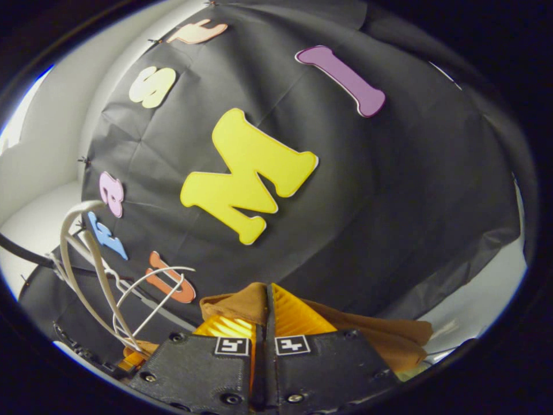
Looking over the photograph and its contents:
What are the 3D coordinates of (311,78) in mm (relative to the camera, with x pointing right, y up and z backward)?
(97, 367, -353)

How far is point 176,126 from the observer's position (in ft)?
1.561

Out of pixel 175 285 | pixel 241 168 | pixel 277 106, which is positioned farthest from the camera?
pixel 175 285

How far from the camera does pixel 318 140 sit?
0.414m

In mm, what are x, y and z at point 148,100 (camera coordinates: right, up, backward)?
(-469, 467, -456)

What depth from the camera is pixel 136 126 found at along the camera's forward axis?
0.499m

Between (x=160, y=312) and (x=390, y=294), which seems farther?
(x=160, y=312)

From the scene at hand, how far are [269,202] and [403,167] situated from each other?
393mm

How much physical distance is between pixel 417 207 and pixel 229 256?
2.073ft

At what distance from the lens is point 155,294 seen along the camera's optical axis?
75.3 centimetres

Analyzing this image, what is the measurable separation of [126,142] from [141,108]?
0.568 ft

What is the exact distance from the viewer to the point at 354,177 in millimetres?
434

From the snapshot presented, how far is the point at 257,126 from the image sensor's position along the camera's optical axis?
1.400ft

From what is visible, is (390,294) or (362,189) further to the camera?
(390,294)

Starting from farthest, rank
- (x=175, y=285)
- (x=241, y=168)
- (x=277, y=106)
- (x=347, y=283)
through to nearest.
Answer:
(x=175, y=285) → (x=347, y=283) → (x=241, y=168) → (x=277, y=106)

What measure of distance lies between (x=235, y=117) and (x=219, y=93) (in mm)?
115

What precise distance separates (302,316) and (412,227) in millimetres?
576

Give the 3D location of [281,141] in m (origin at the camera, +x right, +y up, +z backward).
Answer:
(0.014, 0.185, -0.432)

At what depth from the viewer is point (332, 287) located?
0.577 m

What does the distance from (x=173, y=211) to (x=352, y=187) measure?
0.563 meters

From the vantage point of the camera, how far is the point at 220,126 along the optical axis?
44.1 cm

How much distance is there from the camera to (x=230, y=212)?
0.525m

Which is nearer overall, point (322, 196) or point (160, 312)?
point (322, 196)
